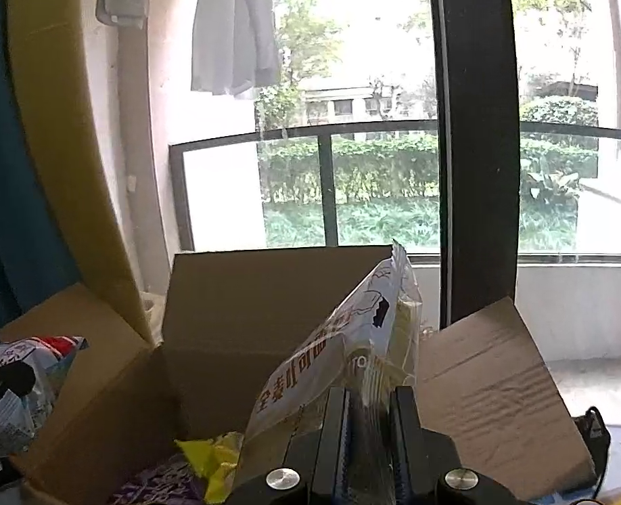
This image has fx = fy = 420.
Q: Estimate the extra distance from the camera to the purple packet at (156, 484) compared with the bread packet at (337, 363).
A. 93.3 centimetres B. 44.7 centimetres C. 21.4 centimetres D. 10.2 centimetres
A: C
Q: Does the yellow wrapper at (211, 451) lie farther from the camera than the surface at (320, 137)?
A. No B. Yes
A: A
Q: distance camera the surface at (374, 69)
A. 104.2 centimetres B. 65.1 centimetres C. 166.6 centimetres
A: C
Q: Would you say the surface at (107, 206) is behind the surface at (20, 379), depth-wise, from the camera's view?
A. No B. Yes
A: B
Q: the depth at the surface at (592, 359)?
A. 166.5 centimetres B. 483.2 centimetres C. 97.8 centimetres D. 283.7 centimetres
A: A
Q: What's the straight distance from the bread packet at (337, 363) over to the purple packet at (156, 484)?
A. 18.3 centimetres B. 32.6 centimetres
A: B
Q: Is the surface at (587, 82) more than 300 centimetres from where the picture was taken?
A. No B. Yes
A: A
